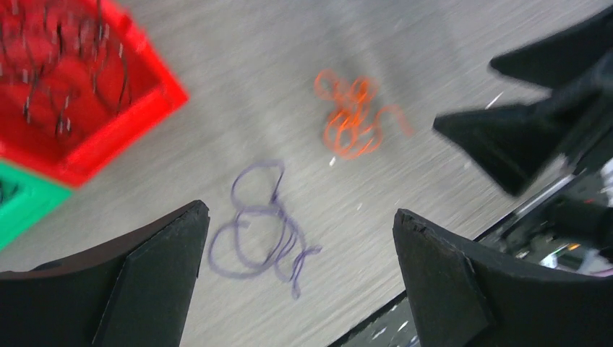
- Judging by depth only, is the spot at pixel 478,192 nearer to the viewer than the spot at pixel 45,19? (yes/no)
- No
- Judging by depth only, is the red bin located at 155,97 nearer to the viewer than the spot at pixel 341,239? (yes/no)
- Yes
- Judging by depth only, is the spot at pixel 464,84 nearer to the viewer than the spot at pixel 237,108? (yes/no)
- No
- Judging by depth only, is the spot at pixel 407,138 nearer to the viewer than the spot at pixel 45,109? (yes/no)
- No
